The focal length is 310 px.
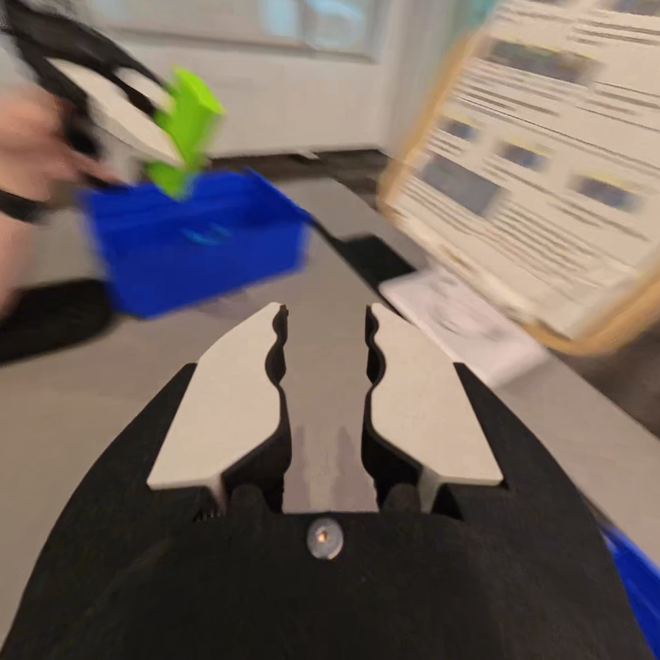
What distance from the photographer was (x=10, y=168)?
272mm

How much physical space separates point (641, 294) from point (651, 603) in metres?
0.23

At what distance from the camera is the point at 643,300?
0.26 meters

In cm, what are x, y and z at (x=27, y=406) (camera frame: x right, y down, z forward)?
(-33.3, 8.3, 34.1)

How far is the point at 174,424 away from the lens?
7.5 centimetres

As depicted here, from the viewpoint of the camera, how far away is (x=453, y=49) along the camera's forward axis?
270.2 centimetres

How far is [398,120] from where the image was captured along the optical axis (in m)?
3.06

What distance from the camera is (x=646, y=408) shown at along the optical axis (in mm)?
1338

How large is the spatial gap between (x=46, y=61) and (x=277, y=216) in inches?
14.47

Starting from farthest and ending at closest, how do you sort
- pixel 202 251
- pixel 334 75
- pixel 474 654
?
pixel 334 75 > pixel 202 251 > pixel 474 654

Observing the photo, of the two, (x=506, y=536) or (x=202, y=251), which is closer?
(x=506, y=536)

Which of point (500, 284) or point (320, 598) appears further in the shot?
point (500, 284)

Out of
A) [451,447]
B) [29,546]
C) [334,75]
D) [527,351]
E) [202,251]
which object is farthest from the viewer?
[334,75]

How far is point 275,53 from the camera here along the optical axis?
238.1 cm

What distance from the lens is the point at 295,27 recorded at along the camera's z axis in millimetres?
2383

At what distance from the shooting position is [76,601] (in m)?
0.05

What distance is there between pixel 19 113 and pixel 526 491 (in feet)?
1.32

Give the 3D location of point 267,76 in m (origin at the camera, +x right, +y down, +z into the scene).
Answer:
(-0.505, -2.059, 2.445)

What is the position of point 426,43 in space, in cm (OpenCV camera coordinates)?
(82.2, -244.7, 256.0)

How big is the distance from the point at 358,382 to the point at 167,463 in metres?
0.35

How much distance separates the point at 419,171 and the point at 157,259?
1.184ft

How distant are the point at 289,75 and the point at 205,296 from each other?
2.92 meters
